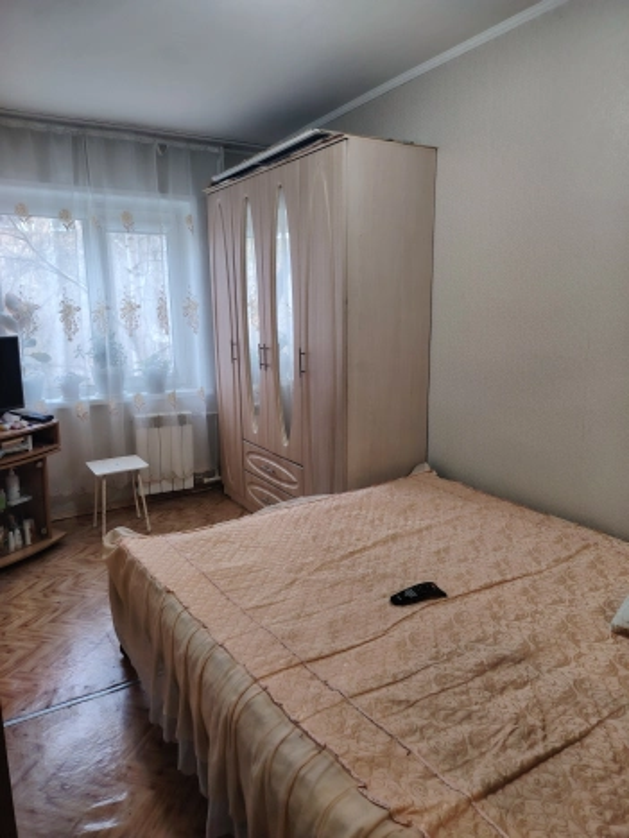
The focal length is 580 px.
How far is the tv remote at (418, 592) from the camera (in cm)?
180.9
